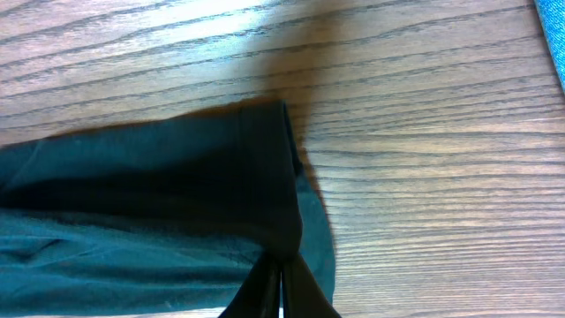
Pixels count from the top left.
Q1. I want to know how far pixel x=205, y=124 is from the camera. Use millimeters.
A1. I'd say 149 mm.

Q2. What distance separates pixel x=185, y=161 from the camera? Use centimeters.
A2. The depth is 16.1 cm.

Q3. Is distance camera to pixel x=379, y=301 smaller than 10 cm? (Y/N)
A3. N

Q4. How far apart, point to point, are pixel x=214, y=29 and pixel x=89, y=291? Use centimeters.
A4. It's about 23.0 cm.

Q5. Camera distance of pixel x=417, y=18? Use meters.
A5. It's 0.120 m away.

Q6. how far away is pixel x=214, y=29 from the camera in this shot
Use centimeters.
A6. I'd estimate 12.6 cm.

